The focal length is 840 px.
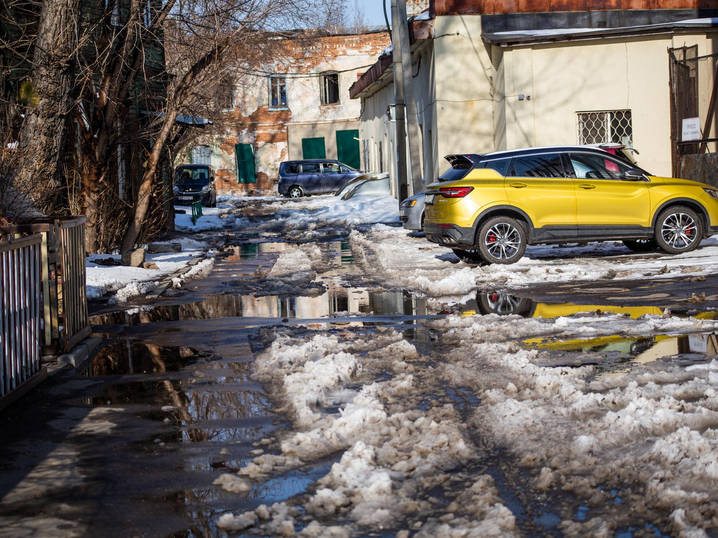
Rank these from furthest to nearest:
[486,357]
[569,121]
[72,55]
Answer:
1. [569,121]
2. [72,55]
3. [486,357]

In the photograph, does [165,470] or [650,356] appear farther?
[650,356]

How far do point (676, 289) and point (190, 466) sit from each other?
7586 millimetres

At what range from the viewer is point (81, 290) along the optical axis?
28.4 ft

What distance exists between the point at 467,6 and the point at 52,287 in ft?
53.9

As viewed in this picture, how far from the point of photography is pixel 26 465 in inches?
193

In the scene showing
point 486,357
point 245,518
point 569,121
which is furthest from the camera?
point 569,121

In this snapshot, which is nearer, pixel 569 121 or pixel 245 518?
pixel 245 518

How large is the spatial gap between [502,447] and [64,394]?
3620 mm

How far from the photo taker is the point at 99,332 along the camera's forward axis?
371 inches

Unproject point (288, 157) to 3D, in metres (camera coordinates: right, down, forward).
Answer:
(-4.27, -6.78, 51.34)

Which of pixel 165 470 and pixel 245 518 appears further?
pixel 165 470

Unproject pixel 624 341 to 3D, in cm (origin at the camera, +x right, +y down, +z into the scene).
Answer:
(236, 65, 750)

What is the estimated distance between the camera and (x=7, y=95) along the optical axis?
46.8 feet

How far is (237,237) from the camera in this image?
24461 mm

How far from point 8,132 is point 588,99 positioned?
13.8 meters

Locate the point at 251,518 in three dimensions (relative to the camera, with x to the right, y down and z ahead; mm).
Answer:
(-507, 1173, 3968)

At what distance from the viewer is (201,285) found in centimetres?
1353

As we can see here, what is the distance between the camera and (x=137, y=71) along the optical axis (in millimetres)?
16654

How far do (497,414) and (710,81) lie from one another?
17369mm

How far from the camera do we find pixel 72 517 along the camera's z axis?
411 centimetres

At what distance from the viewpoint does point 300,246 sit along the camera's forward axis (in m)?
20.1

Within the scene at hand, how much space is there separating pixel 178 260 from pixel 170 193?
6.91m
